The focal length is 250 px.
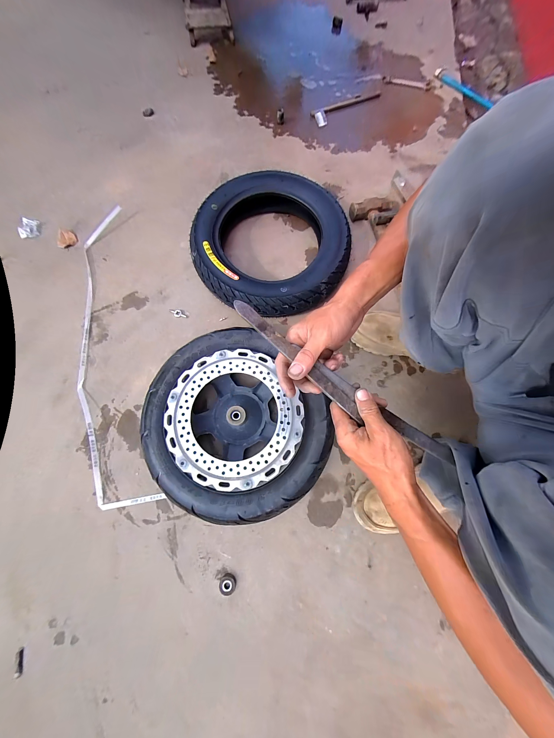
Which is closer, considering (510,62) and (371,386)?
(371,386)

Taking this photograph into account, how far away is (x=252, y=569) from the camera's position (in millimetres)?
481

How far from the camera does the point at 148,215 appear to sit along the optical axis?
2.311 feet

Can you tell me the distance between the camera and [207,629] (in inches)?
17.88

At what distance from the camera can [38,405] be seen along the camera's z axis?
0.581m

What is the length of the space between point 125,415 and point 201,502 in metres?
0.275

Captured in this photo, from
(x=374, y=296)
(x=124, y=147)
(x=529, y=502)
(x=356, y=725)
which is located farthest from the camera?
(x=124, y=147)

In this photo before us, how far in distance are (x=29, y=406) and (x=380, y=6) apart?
1.727 meters

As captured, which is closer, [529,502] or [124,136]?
[529,502]

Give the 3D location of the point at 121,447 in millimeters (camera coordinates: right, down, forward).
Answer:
(-343, 174, 541)

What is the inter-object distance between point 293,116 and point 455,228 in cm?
95.4

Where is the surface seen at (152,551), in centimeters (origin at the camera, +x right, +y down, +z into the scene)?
(-24.9, 36.6, 49.1)

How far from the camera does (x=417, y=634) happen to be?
46.6cm

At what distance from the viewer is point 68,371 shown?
1.934 ft

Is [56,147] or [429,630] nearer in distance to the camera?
[429,630]

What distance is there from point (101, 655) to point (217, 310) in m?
0.713

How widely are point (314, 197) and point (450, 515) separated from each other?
0.739 m

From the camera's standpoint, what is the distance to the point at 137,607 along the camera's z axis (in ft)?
1.544

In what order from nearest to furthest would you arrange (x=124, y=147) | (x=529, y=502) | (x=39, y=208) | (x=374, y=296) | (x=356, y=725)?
(x=529, y=502) → (x=374, y=296) → (x=356, y=725) → (x=39, y=208) → (x=124, y=147)

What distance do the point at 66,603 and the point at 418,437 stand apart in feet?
2.317

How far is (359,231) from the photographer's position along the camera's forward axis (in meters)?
0.685

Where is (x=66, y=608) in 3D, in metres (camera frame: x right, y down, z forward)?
(-0.401, 0.455, 0.467)

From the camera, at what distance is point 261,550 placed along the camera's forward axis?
0.488 m
